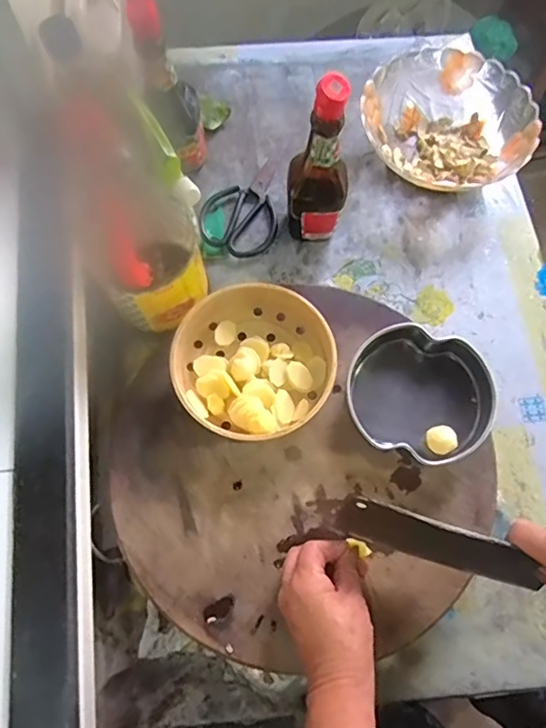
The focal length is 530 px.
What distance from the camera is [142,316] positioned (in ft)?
1.823

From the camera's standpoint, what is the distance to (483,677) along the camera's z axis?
1.686 feet

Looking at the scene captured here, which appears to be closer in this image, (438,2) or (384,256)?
(384,256)

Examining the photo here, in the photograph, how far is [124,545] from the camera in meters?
0.504

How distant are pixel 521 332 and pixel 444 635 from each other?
1.158 feet

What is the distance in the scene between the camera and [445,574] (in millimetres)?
493

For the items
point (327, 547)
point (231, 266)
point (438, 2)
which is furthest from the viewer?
point (438, 2)

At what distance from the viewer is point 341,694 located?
0.375m

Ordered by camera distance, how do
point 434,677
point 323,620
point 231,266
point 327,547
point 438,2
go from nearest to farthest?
point 323,620 < point 327,547 < point 434,677 < point 231,266 < point 438,2

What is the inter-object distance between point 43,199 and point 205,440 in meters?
0.273

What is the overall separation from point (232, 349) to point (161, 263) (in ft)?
0.392

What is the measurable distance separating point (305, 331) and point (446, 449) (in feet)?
0.609

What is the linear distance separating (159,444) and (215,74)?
1.811ft

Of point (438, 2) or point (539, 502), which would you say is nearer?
point (539, 502)

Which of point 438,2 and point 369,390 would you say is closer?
point 369,390

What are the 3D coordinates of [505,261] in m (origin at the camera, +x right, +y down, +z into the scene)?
(0.296, -0.131, 0.680)

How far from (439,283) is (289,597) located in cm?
41.7

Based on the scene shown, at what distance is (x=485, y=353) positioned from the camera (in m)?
0.632

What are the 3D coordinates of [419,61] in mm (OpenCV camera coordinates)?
(195, -403, 710)

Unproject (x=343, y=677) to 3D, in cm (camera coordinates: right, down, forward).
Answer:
(5.1, 22.6, 38.3)

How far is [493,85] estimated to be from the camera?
0.718m

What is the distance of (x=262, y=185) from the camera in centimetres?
69.3

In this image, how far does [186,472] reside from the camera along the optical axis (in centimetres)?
52.5
